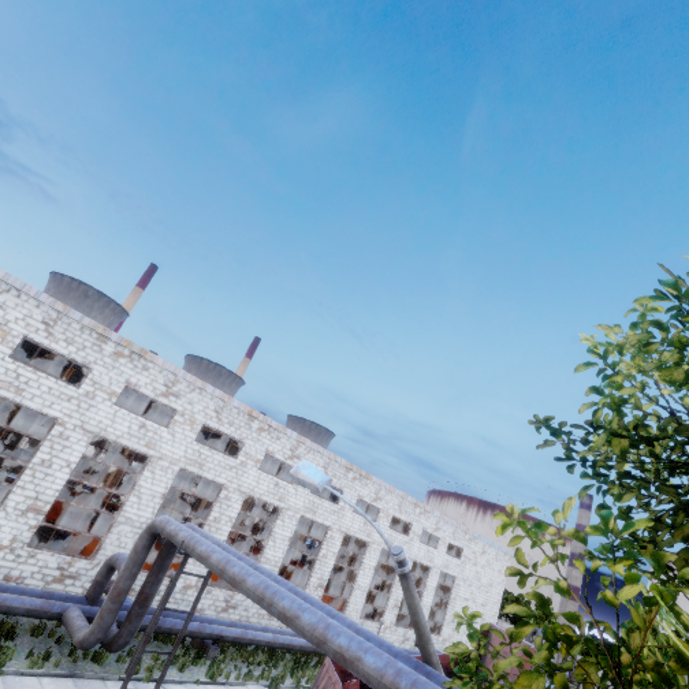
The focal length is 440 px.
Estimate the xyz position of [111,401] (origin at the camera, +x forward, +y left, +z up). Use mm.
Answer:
(21272, 10943, -2760)

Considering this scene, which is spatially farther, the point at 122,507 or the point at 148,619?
the point at 122,507

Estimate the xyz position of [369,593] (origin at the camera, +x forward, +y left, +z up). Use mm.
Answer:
(42773, -2626, -24929)

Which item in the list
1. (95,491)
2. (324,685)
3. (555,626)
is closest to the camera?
(555,626)

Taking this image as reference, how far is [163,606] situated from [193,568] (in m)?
12.0

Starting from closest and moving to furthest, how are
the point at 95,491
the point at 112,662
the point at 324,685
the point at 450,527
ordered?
1. the point at 324,685
2. the point at 112,662
3. the point at 95,491
4. the point at 450,527

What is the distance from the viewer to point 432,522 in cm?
3792

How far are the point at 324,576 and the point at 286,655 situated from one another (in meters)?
6.15

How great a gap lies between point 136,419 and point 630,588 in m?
23.1

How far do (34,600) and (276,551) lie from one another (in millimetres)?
13906

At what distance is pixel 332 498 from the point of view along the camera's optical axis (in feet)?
178

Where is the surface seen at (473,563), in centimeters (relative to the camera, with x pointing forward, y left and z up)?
(4230, -1294, -2195)

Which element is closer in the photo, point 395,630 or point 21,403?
point 21,403

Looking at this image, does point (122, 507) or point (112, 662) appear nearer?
point (112, 662)

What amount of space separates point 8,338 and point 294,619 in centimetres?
1704

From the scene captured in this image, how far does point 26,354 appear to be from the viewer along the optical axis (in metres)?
34.4

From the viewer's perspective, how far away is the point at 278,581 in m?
11.5

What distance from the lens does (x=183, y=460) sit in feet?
76.9

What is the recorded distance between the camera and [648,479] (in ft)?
11.8

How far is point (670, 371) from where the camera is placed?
3058 mm

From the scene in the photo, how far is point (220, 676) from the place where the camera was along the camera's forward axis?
1819 centimetres

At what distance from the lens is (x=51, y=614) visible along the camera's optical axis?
1567cm

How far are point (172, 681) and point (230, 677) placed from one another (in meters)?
3.25
